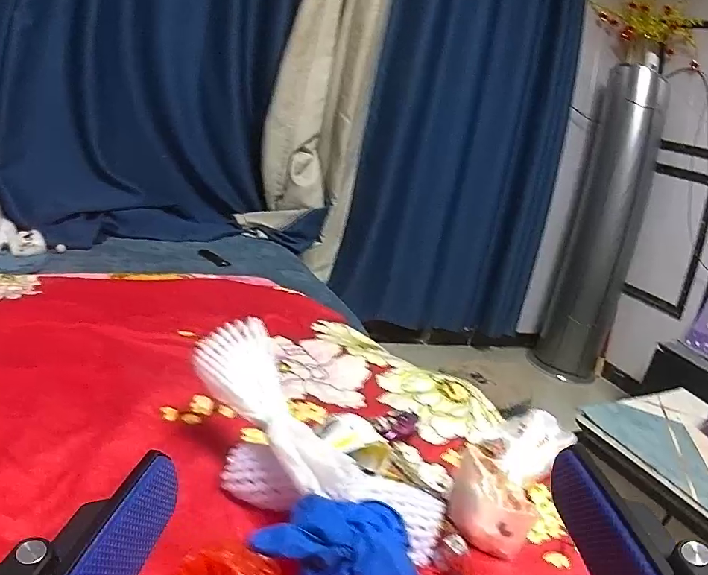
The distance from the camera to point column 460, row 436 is 42.7 centimetres.
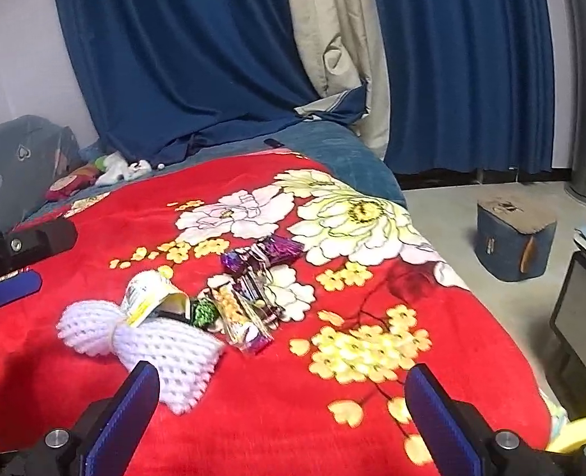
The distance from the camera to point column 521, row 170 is 179.6 centimetres.
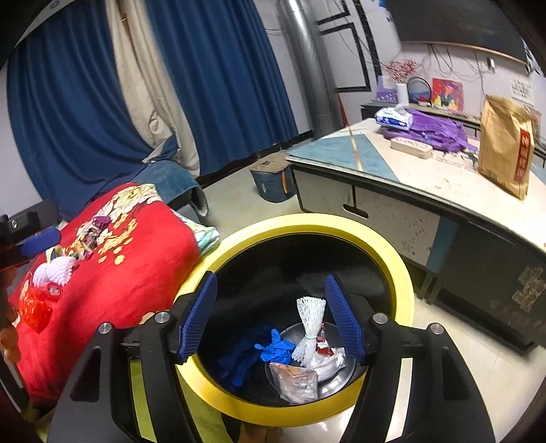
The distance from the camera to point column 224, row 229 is 130.8 centimetres.
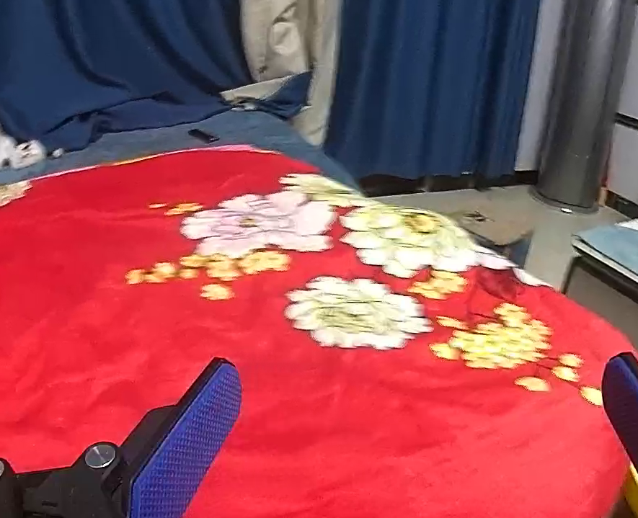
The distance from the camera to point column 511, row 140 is 216.6 centimetres.
